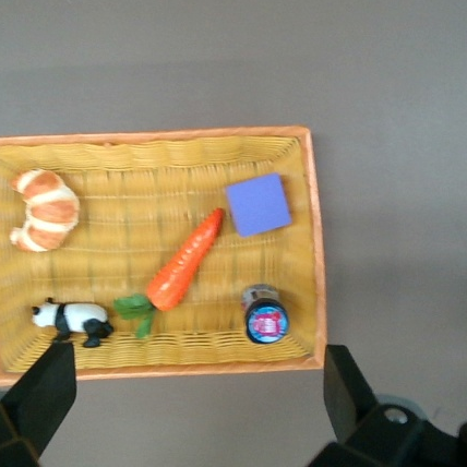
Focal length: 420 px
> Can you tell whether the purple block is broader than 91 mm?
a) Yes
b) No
b
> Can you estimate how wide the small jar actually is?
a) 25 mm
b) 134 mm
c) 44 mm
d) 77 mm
c
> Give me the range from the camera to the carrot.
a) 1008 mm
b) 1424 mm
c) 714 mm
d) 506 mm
d
